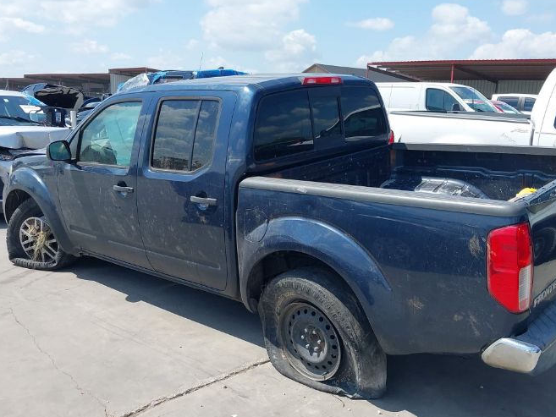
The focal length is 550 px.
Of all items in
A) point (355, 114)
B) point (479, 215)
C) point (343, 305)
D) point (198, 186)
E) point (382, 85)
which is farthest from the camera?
point (382, 85)

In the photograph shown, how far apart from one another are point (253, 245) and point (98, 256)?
2161 mm

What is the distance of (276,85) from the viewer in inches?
148

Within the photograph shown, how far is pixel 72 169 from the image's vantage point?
4.85 meters

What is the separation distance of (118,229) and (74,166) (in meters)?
0.77

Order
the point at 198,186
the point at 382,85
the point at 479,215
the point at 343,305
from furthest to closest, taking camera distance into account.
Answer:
the point at 382,85 > the point at 198,186 > the point at 343,305 > the point at 479,215

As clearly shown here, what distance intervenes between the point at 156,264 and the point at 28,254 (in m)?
2.27

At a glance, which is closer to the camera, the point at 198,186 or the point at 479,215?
the point at 479,215

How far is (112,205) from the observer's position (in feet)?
14.8

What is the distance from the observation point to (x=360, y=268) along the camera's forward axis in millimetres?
2935

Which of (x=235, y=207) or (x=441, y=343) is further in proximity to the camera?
(x=235, y=207)

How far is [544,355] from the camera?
99.0 inches

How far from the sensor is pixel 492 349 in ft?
8.43

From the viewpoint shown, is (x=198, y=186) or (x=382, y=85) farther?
(x=382, y=85)

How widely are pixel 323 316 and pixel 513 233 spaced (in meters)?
1.31

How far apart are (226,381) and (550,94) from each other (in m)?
4.80

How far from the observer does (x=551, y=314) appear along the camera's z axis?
2776 millimetres

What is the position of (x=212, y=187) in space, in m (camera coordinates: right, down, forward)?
(-0.43, -0.14, 3.68)

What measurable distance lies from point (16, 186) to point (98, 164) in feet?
4.73

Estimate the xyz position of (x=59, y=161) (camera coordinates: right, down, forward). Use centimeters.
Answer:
(-192, -42, 491)

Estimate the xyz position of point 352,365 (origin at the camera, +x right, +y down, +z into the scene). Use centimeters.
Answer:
(44, 93, 323)

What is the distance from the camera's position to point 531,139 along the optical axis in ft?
20.2

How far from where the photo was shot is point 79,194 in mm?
4824
